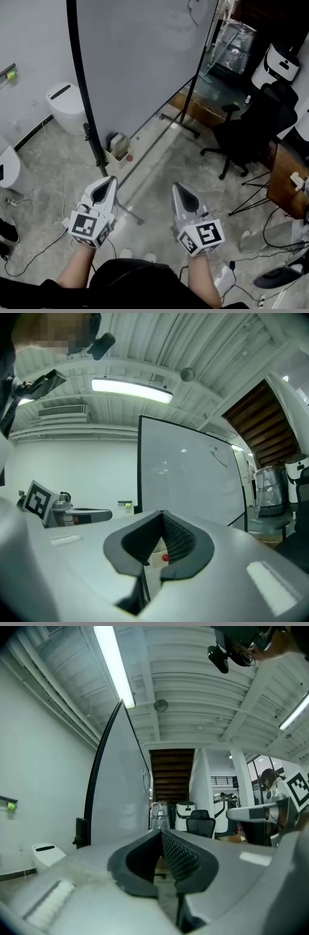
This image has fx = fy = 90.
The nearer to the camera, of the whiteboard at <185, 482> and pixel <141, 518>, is pixel <141, 518>.
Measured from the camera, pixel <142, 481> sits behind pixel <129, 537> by 42.1 centimetres.
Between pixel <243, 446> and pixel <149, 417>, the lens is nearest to pixel <149, 417>.
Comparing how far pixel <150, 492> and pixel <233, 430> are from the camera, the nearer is pixel <150, 492>.
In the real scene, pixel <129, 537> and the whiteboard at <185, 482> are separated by 56.0 centimetres, point to point.
